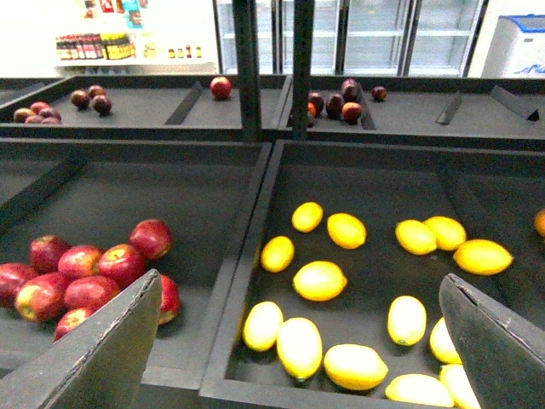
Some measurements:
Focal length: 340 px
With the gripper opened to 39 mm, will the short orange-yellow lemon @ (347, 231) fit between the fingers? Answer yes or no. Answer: no
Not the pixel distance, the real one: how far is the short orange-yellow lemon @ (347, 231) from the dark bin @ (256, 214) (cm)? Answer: 19 cm
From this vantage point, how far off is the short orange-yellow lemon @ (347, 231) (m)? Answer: 0.69 m
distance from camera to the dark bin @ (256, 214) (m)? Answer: 0.68 m
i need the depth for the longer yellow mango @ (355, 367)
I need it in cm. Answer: 45 cm
